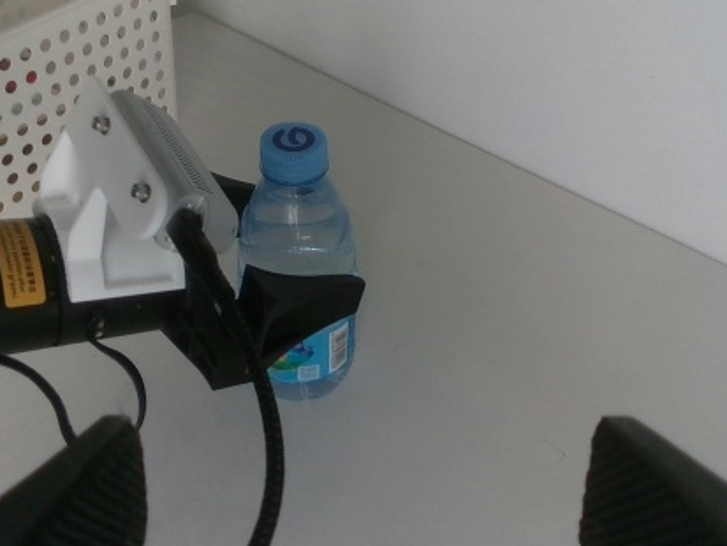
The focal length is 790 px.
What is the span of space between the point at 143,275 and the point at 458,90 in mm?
397

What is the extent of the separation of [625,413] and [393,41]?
0.353 metres

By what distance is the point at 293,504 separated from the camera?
0.427 metres

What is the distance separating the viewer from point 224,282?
0.293m

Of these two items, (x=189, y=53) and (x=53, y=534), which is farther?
(x=189, y=53)

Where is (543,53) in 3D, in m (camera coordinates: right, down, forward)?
(0.129, -0.158, 0.578)

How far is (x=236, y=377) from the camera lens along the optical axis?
33.2 centimetres

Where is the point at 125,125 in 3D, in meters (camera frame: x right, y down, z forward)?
(-0.086, -0.053, 0.283)

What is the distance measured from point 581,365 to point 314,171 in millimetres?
234

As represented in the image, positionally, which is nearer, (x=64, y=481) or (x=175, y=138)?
(x=64, y=481)

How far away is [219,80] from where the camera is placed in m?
0.729

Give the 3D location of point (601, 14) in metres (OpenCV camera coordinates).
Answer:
(0.157, -0.171, 0.534)

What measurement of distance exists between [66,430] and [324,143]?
224 mm

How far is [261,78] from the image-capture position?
0.734 meters

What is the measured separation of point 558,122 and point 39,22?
1.215 feet

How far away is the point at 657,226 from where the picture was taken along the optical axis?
1.972 ft

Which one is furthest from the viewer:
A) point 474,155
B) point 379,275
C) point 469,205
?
point 474,155

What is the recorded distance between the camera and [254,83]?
0.726 m

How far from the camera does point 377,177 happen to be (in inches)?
24.95

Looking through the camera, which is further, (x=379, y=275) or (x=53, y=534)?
(x=379, y=275)

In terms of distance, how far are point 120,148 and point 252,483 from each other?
0.221 metres

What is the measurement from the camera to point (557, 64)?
57.6cm

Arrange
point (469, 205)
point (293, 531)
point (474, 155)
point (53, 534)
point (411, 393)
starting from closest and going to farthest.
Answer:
1. point (53, 534)
2. point (293, 531)
3. point (411, 393)
4. point (469, 205)
5. point (474, 155)
